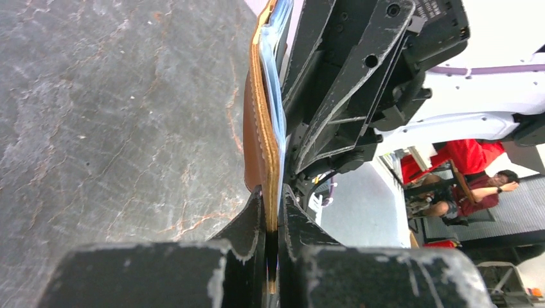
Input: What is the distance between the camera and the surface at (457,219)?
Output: 368.3 centimetres
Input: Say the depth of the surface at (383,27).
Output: 16.6 centimetres
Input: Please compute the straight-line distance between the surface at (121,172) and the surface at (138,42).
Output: 16.9 centimetres
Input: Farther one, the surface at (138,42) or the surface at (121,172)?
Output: the surface at (138,42)
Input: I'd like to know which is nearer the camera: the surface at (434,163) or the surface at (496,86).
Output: the surface at (496,86)
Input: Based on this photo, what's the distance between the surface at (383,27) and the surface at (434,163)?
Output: 144.9 centimetres
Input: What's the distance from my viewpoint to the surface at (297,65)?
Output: 17.2 centimetres
